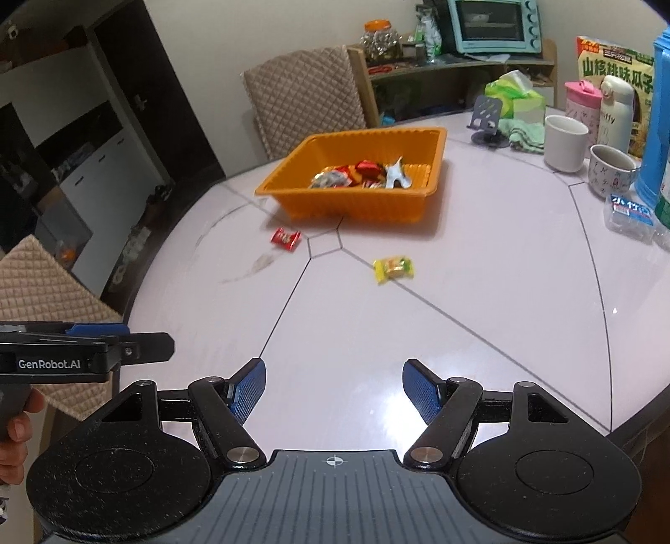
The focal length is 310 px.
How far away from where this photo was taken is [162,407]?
79 mm

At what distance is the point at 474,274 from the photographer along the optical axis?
1.130 feet

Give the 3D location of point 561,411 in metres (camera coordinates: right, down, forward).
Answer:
(0.062, 0.033, 0.064)

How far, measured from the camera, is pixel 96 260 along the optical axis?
182.4 cm

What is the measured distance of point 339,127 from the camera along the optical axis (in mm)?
1186

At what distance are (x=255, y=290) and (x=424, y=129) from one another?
0.388m

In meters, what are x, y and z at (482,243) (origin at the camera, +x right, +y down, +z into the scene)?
(0.191, -0.059, 0.370)

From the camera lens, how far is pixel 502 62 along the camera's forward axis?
86.3 cm

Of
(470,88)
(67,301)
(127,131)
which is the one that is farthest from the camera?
(127,131)

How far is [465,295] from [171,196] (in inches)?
122.54

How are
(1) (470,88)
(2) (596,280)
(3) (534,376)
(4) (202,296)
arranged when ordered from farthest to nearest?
(1) (470,88) → (4) (202,296) → (2) (596,280) → (3) (534,376)

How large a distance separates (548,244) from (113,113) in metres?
3.417

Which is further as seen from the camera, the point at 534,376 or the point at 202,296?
the point at 202,296

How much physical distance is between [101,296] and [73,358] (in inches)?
91.99

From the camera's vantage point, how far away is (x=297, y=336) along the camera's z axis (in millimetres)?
355

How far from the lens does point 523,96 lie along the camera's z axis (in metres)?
0.495

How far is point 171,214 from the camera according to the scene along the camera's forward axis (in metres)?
2.442

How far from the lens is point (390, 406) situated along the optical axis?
275 millimetres

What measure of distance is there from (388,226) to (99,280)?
228.8 centimetres

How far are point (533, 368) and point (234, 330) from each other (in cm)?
34.9

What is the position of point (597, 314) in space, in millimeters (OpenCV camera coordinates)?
(295, 28, 258)

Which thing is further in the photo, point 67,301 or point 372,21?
point 372,21

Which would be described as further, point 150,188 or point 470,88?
point 150,188
